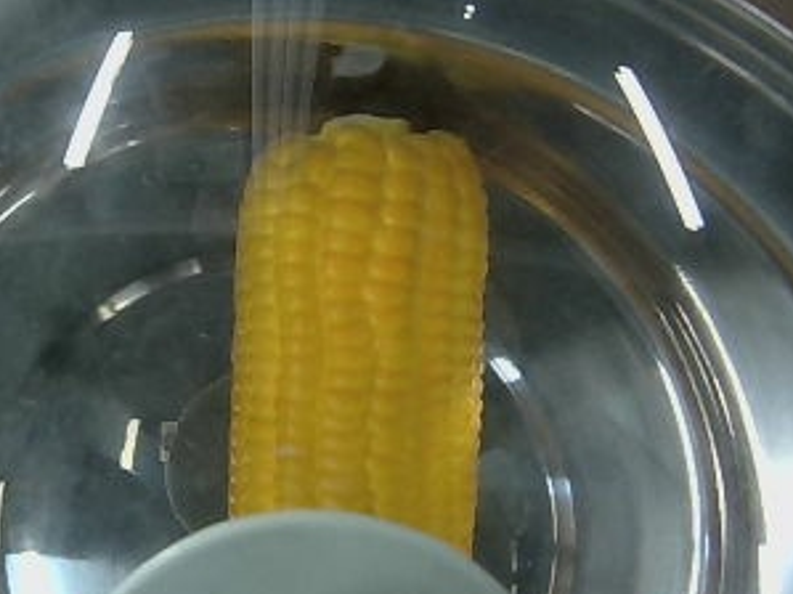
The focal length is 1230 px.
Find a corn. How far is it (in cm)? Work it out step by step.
Position in the image: (359, 282)
Opposite edges: (233, 326), (480, 336)
Size in the image = sqrt((480 - 233)^2 + (336 - 326)^2) = 247 px
Actual size ≈ 4.7 cm
Distance = focal length * actual size / size in the image = 1230 * 4.7 / 247 = 23.4 cm
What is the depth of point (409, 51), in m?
0.21
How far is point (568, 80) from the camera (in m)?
0.20
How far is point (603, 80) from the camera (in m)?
0.20
